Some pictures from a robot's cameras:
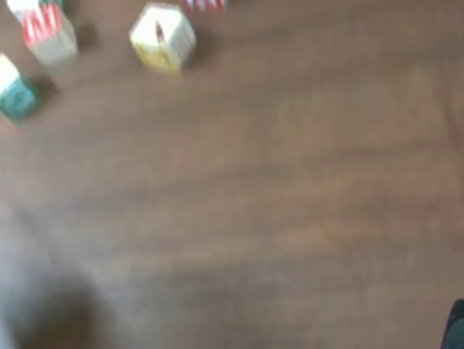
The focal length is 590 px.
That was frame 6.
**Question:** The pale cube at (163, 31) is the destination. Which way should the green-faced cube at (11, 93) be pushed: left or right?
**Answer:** Right.

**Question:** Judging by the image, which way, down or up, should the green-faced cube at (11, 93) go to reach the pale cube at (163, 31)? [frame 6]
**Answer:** Up.

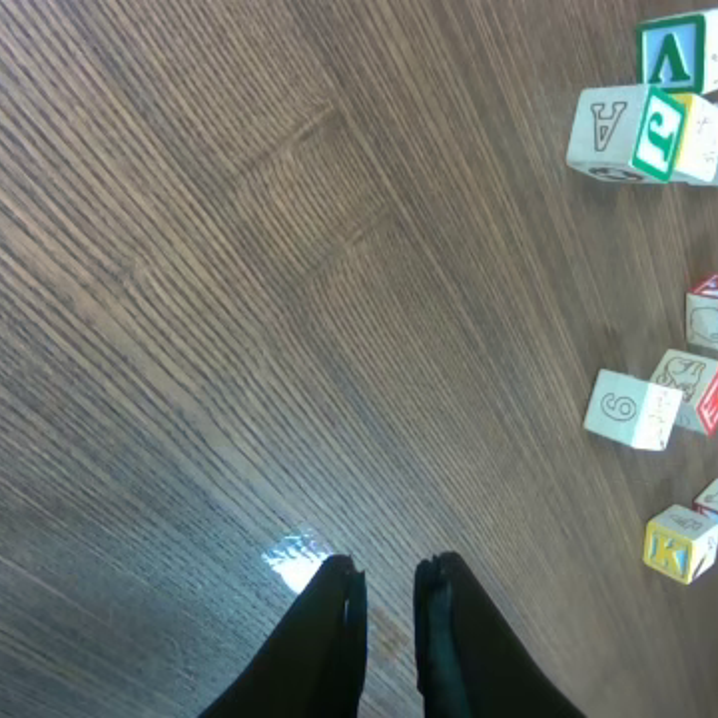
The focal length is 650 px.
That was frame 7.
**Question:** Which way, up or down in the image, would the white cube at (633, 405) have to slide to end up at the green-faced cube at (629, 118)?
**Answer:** Up.

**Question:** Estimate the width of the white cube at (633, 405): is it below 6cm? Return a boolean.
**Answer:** True

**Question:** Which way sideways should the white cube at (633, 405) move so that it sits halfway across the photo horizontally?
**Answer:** Left.

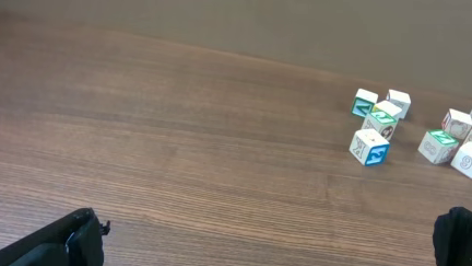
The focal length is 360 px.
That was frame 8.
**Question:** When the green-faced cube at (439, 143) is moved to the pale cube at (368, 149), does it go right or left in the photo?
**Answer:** Left.

